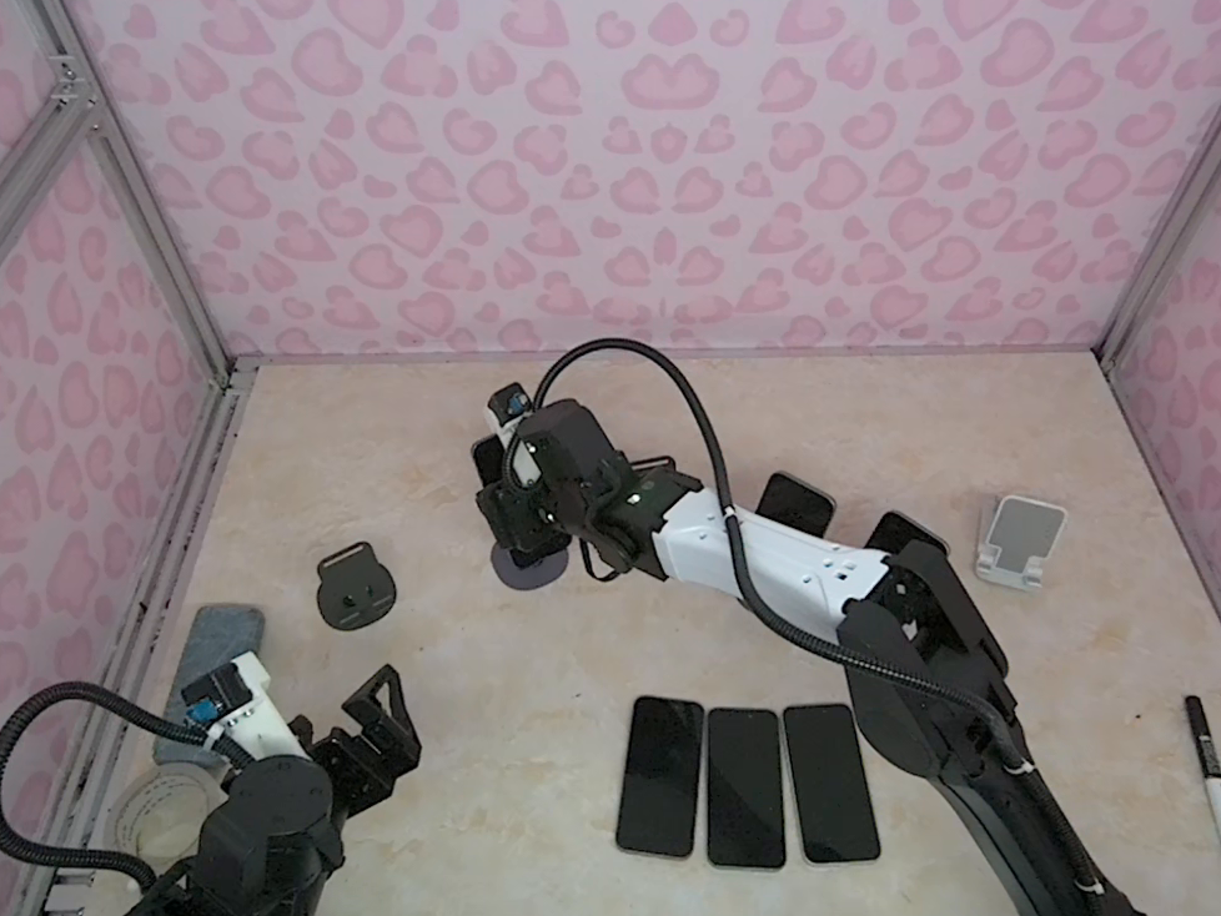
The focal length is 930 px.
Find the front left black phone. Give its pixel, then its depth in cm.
(744, 743), 89.0 cm
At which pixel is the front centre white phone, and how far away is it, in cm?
(835, 815), 84.8 cm
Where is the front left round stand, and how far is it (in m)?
(353, 592), 0.961 m
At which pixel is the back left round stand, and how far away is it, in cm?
(542, 572), 100.7 cm
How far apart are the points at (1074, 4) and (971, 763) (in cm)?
74.8
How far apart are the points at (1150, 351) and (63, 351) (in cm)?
127.7
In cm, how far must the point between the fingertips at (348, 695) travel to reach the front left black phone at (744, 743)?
37.6
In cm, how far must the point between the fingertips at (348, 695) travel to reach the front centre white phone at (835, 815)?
44.7
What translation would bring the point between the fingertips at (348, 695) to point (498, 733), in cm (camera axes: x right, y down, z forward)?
9.7, 8.4, 17.0
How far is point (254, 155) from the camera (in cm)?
103.2
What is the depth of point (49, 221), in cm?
92.7
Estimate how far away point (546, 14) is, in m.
0.930
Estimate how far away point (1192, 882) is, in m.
0.827
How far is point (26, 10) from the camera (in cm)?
86.7
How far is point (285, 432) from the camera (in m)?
1.166
